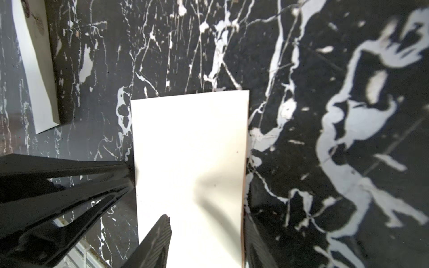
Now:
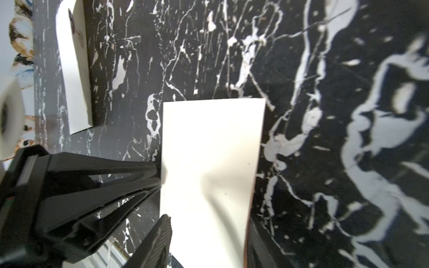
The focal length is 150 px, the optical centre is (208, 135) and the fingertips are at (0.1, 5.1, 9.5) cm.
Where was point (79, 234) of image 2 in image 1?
[31, 246]
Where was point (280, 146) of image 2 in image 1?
[255, 141]
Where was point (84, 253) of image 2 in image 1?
[40, 267]
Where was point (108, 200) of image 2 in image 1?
[65, 206]
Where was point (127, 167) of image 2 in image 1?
[91, 167]
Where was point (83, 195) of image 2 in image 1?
[33, 201]
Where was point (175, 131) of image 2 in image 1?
[148, 129]
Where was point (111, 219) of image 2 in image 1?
[74, 226]
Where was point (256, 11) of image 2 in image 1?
out of view
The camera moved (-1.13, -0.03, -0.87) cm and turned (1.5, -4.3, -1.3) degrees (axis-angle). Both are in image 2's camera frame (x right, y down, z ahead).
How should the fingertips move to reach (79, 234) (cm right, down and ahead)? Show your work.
Match in image 1: (31, 246)
Lens distortion: small
Without the rotation = (31, 246) rotated by (-1.5, 4.3, 1.3) degrees = (51, 239)
Parallax in x = 51 - 79 = -28 px
Pixels from centre = 51 - 208 = -157 px
Depth = (focal length * move right - pixels from centre * move ahead) / parallax = (150 * (-1.13) - (-157) * (-0.87)) / (-28) = (-169.5 - 136.59) / (-28) = -306.09 / (-28) = 10.9 cm
Right of the camera: about -9.3 cm
Down from the camera: about 6.7 cm
Offset = (right, down, depth) - fingertips = (-9.3, 6.7, 10.9) - (0.1, 5.1, 9.5) = (-9.4, 1.6, 1.4) cm
Between the fingers? no
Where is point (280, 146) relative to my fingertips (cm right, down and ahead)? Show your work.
Match in image 1: (255, 141)
Lens distortion: small
Without the rotation = (255, 141) rotated by (-1.5, 4.3, 1.3) degrees = (268, 146)
Parallax in x = 268 - 280 = -12 px
Pixels from centre = 268 - 208 = 60 px
Depth = (focal length * move right - pixels from centre * move ahead) / parallax = (150 * (-1.13) - 60 * (-0.87)) / (-12) = (-169.5 - (-52.2)) / (-12) = -117.3 / (-12) = 9.8 cm
Right of the camera = (x - centre x) * depth / focal length = (280 - 208) * 9.8 / 150 = 4.7 cm
Down from the camera = (y - centre y) * depth / focal length = (146 - 135) * 9.8 / 150 = 0.7 cm
Offset = (right, down, depth) - fingertips = (4.7, 0.7, 9.8) - (0.1, 5.1, 9.5) = (4.6, -4.4, 0.3) cm
Between the fingers? no
